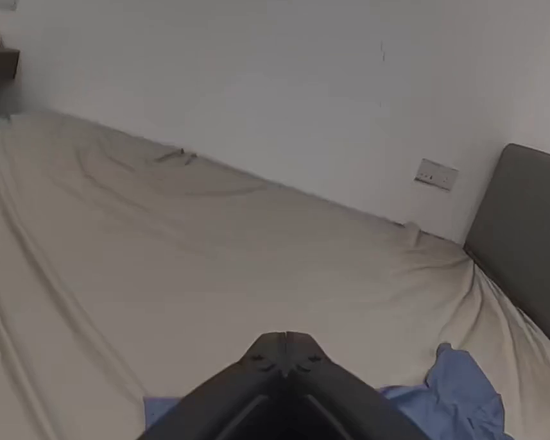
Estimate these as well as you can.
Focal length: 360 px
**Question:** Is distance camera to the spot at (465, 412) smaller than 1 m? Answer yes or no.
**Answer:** Yes

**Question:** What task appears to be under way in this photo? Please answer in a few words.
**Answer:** Apparently handling cloth on a bed.

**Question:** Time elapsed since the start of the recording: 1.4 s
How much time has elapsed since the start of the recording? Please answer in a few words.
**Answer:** 1.4 seconds

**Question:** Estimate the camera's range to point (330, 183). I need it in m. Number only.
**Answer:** 1.48

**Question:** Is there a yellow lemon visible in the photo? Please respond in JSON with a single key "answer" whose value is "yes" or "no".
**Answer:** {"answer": "no"}

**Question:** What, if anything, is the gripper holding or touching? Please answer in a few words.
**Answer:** Possibly the blue fabric; contact is unclear.

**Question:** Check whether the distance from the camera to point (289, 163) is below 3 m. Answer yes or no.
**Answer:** Yes

